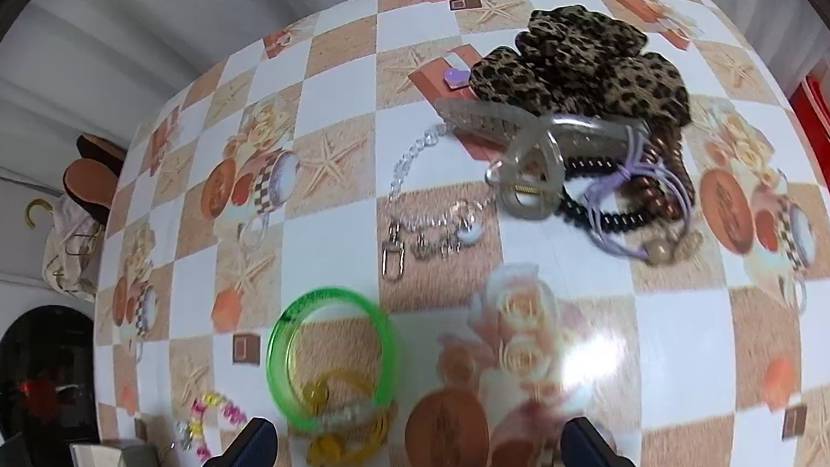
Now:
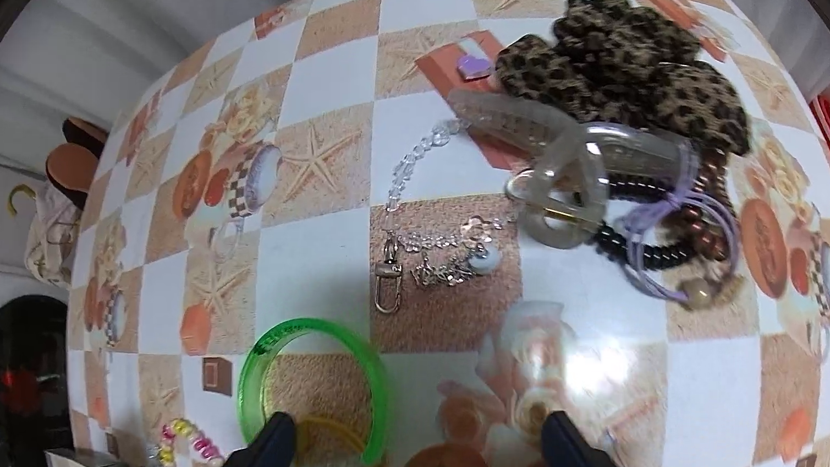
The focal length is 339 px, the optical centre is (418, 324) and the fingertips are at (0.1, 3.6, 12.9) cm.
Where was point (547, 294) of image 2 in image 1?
[524, 257]
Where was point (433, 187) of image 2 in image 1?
[427, 179]
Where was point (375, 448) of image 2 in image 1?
[385, 394]
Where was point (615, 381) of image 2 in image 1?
[589, 328]
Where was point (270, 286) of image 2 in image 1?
[294, 267]
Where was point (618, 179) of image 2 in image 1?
[579, 160]
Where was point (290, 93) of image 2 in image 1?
[302, 107]
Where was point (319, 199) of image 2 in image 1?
[333, 194]
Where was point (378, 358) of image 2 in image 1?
[387, 319]
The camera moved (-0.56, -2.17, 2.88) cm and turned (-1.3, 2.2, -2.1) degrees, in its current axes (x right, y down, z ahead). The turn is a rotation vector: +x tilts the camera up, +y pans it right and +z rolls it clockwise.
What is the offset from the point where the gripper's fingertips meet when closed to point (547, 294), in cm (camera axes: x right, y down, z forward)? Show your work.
Same point in image 1: (524, 257)
Lens distortion: small
Without the rotation = (524, 257) rotated by (1.3, -2.2, 2.1) degrees = (513, 253)
Shift in y = 253 - 294 = -41 px
Pixels from centre = 253 - 324 = -71 px
Depth = (focal length · move down - pixels from centre · move ahead) / shift = (339 · (-2.17) - (-71) · 2.88) / (-41) = (-735.63 - (-204.48)) / (-41) = -531.15 / (-41) = 13.0 cm
Right of the camera ≈ 5.2 cm
Down from the camera ≈ -1.2 cm
Offset = (right, down, depth) - fingertips = (5.2, -1.2, 13.0) - (0.1, 3.6, 12.9) = (5.1, -4.8, 0.1) cm
Between the fingers? no
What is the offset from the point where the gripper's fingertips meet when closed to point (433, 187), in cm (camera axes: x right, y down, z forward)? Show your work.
Same point in image 1: (427, 179)
Lens distortion: too large to triangulate
Depth ≈ 14.3 cm
Right of the camera ≈ 0.7 cm
Down from the camera ≈ -6.1 cm
Offset = (right, down, depth) - fingertips = (0.7, -6.1, 14.3) - (0.1, 3.6, 12.9) = (0.6, -9.7, 1.4) cm
Between the fingers? no
